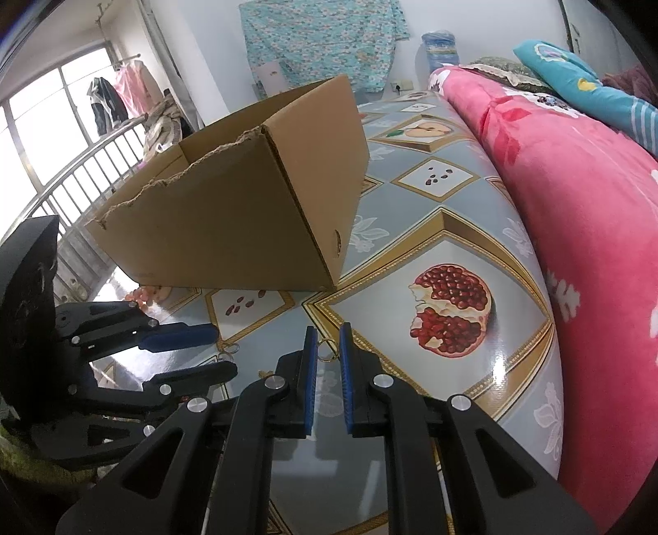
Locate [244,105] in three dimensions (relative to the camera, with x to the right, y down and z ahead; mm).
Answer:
(-626, -1280, 1563)

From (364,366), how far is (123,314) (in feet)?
0.513

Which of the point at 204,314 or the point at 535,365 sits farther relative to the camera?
the point at 204,314

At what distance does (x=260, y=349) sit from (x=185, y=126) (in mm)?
2145

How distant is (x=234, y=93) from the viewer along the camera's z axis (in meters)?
1.445

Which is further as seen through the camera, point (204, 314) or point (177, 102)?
point (177, 102)

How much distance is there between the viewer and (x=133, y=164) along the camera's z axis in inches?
72.99

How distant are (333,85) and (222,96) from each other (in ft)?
5.756

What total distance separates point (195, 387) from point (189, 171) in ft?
0.377

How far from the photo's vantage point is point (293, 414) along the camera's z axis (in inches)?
2.61

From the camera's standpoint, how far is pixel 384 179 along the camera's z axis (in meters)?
0.239

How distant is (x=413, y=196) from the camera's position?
0.674 ft

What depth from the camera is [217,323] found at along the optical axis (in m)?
0.178

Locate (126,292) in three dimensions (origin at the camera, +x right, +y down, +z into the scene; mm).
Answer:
(-273, 27, 268)

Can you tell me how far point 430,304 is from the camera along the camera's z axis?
5.30 inches

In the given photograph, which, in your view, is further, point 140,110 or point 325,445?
point 140,110

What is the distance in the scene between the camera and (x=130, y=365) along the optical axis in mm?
176
